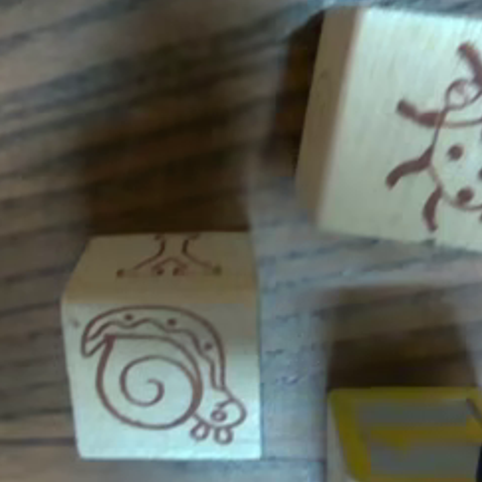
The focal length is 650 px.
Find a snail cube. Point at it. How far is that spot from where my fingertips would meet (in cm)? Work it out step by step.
Where the fingertips would meet: at (143, 445), depth ≈ 9.5 cm
Snail cube: at (159, 304), depth ≈ 9.6 cm
Ahead = object depth − fingertip depth = 9.6 − 9.5 = 0.1 cm
Right of the fingertips ≈ 0.2 cm
Down from the fingertips ≈ -2.1 cm
Total distance = √(ahead² + right² + down²) = √(0.1² + 0.2² + (-2.1)²) = 2.1 cm
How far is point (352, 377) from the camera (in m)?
0.13
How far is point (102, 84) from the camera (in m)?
0.12
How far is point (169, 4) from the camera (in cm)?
11.2
